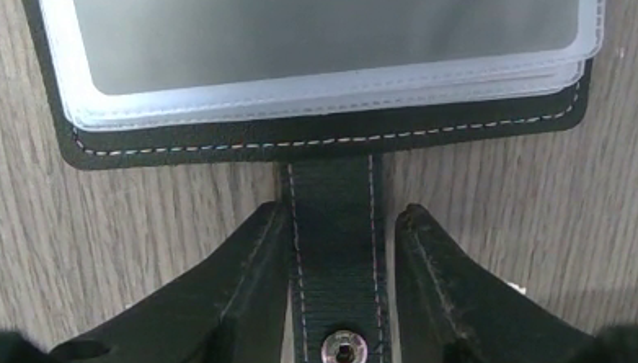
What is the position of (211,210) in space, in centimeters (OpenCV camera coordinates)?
(-2.2, 0.6, 15.0)

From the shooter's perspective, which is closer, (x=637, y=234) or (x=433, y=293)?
(x=433, y=293)

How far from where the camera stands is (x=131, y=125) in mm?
128

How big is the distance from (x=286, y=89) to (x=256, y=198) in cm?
3.2

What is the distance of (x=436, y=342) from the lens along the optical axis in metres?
0.080

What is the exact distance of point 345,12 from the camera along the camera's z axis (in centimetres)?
11.8

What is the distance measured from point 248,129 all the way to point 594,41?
0.214 feet

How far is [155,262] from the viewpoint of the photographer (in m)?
0.156

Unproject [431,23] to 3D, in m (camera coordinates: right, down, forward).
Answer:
(0.020, -0.027, 0.120)

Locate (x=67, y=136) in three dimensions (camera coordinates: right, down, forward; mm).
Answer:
(-47, -9, 134)

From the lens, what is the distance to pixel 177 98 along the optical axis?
0.410 feet

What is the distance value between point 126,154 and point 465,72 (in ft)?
0.216

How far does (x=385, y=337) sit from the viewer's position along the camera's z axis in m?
0.152

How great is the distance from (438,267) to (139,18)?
0.063 meters

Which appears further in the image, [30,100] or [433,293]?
[30,100]

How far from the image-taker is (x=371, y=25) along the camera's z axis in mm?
119

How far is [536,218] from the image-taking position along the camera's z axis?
6.16 inches

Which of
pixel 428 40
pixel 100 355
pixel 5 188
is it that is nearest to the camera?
pixel 100 355

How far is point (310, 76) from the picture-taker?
0.407 ft

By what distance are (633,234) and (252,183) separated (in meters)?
0.088

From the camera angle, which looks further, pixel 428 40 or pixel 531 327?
pixel 428 40

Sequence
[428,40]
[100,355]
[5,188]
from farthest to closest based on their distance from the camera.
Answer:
[5,188] > [428,40] > [100,355]

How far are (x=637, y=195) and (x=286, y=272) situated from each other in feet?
0.266
